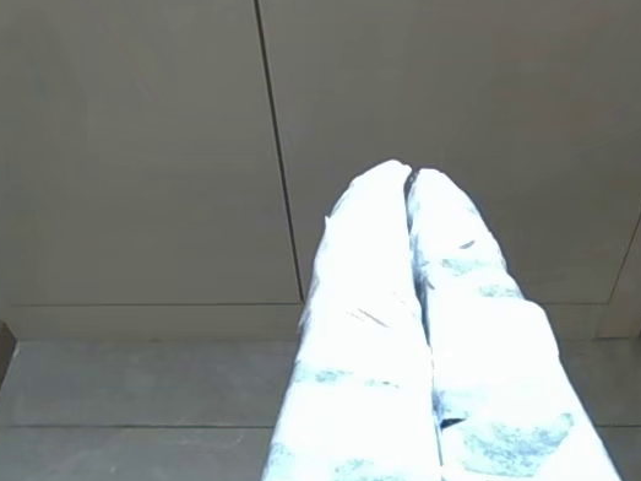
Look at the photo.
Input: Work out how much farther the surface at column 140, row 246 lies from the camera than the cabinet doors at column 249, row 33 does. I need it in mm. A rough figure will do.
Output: 304 millimetres.
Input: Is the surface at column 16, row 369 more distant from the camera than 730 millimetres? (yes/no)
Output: Yes.
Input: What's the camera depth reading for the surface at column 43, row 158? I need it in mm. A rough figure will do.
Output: 1010 millimetres.
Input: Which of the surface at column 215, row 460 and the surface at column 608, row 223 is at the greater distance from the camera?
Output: The surface at column 215, row 460.
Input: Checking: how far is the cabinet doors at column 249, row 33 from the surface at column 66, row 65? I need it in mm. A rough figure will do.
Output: 212 millimetres.
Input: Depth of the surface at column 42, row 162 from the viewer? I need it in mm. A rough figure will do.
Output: 1018 millimetres.
